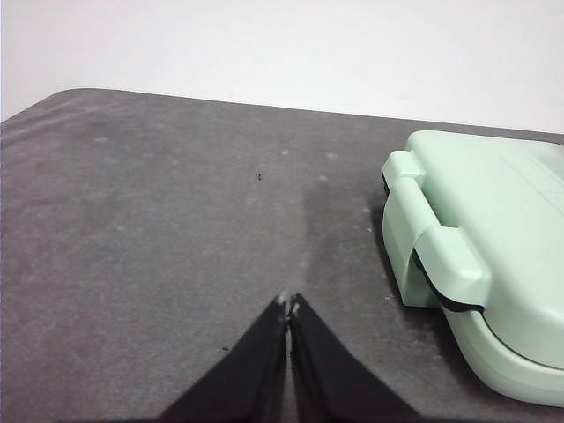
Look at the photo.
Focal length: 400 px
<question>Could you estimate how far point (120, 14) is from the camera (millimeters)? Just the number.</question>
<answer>614</answer>
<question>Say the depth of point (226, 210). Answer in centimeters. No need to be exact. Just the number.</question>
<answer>39</answer>
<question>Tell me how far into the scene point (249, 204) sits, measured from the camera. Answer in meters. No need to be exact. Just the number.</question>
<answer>0.41</answer>
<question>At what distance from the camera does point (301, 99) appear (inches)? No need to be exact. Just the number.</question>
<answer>27</answer>
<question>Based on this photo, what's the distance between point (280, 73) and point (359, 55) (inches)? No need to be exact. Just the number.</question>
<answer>5</answer>
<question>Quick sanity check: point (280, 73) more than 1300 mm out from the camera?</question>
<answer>no</answer>
